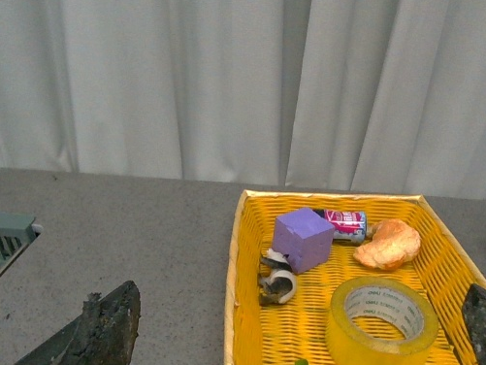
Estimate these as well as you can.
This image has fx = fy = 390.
As the picture shows it, must the tape located at (382, 329) be moved right or left so that it lines up with the unmoving gripper?
Answer: Left.
In the frame, is the yellow basket located at (234, 307) left or right of the gripper jaws?
Answer: Left.
which vertical way in the frame should the gripper move to line up with the yellow basket located at (234, 307)?
Answer: Down.
With this view, which vertical direction should the gripper go to avoid bumping into the tape located at (382, 329)?
Answer: Up.
